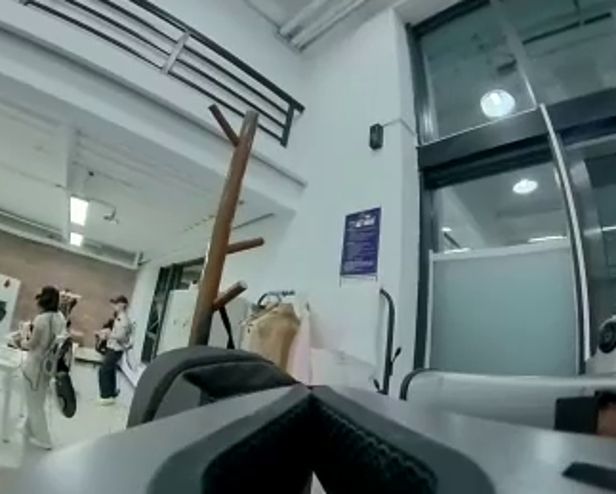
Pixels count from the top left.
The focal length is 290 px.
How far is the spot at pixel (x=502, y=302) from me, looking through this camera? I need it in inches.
59.9 inches from the camera.
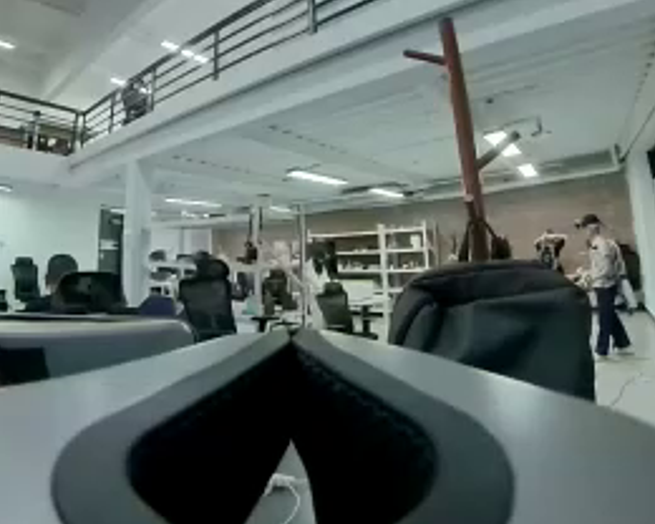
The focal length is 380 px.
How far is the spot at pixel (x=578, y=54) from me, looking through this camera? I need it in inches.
96.6 inches from the camera.
